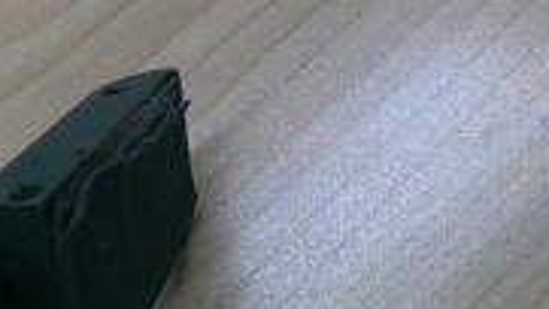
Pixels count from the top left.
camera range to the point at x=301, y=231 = 10.4cm
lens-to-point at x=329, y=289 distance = 10.0cm
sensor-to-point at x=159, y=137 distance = 8.7cm
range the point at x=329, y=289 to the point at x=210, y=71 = 4.3cm
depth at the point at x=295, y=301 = 10.0cm
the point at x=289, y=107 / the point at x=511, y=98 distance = 3.8cm
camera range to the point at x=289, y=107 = 11.2cm
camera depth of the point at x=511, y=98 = 10.6cm
